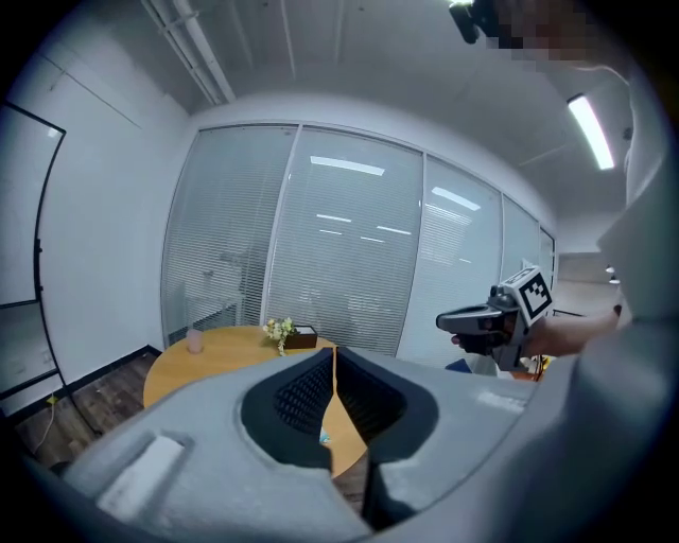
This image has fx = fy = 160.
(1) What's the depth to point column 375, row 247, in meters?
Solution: 1.23 meters
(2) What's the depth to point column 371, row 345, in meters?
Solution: 1.25 meters
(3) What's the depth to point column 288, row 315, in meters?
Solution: 1.19 meters
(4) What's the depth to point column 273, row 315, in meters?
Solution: 1.18 meters
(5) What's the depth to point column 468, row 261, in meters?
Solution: 1.30 meters
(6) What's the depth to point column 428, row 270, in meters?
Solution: 1.26 meters
